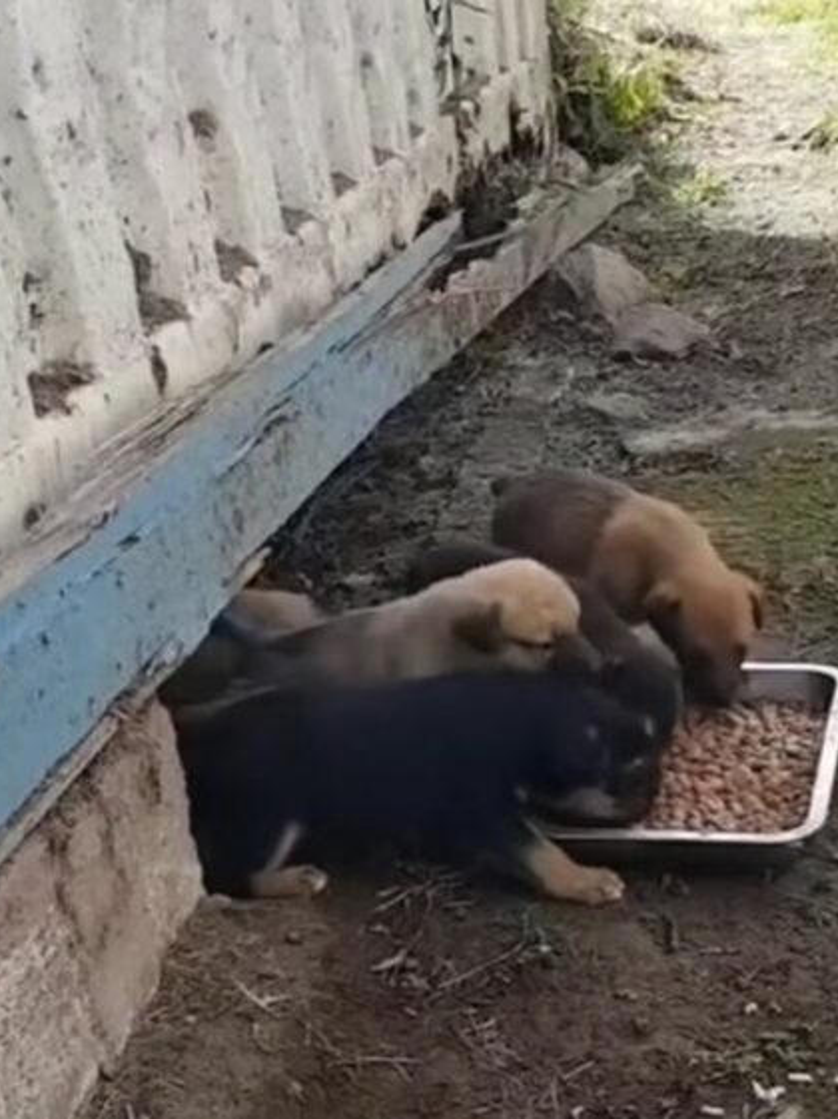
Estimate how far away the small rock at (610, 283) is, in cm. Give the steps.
Edge pixels: (578, 245), (628, 311)
True size: about 19.1 cm
Size in the image = sqrt((628 - 578)^2 + (311 - 245)^2) = 83 px
Focal length: about 2400 px
Depth = focal length * true size / size in the image = 2400 * 19.1 / 83 = 552.3 cm
